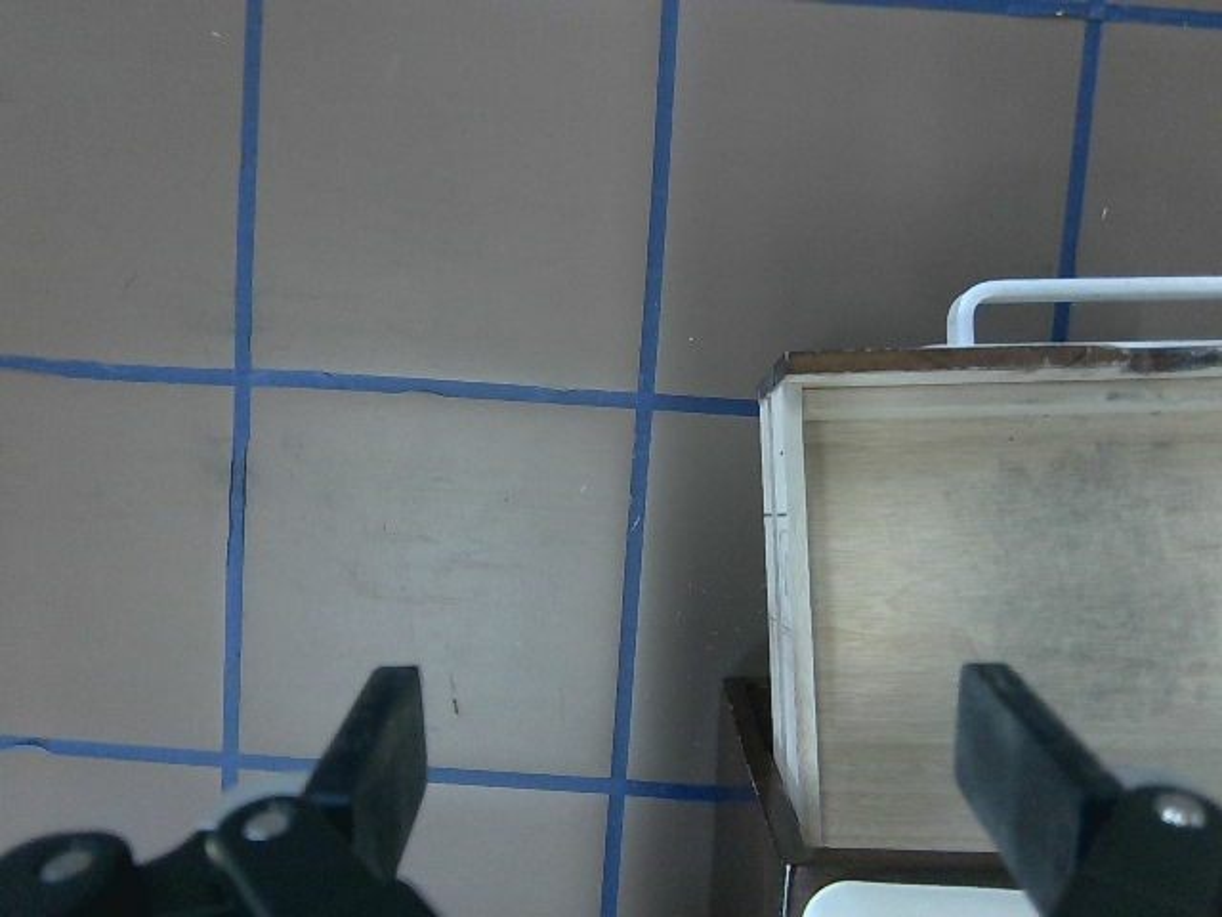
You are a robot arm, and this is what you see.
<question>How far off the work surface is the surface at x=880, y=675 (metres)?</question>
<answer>0.122</answer>
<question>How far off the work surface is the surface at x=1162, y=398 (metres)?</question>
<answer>0.104</answer>
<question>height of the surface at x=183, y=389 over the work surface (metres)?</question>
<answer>0.000</answer>
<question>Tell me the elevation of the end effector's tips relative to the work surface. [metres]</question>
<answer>0.372</answer>
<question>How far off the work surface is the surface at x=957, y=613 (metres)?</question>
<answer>0.117</answer>
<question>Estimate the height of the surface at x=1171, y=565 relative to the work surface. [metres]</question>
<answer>0.112</answer>
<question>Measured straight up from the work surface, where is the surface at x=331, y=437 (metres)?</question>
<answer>0.000</answer>
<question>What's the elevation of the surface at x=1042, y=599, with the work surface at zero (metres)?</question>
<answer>0.115</answer>
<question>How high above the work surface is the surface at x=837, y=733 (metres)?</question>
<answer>0.126</answer>
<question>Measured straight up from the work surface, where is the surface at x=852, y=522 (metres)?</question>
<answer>0.110</answer>
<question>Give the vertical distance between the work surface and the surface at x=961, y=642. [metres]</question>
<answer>0.119</answer>
